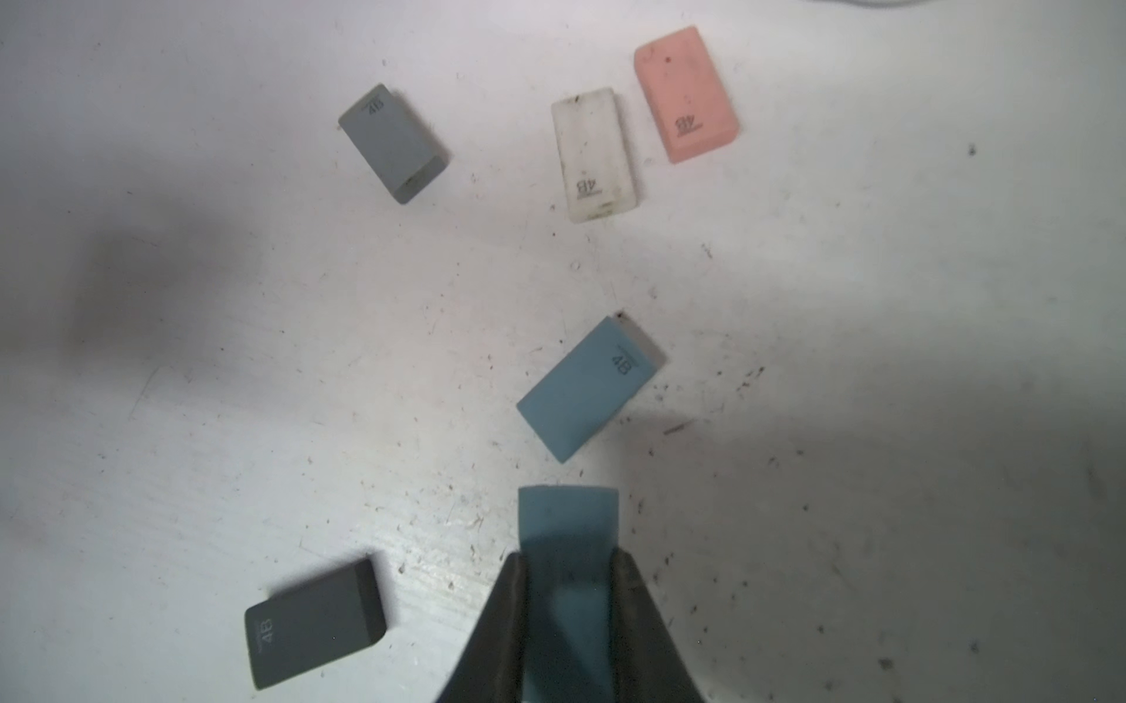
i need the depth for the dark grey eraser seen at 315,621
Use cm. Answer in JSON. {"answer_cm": 13.3}
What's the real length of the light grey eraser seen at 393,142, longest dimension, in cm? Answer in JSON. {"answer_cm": 4.7}
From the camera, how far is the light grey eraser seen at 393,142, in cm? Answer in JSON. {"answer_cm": 16.2}
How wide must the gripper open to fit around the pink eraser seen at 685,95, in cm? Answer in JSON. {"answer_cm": 2.7}
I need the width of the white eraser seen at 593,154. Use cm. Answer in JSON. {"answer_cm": 2.5}
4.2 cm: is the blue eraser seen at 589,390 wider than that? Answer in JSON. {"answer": false}
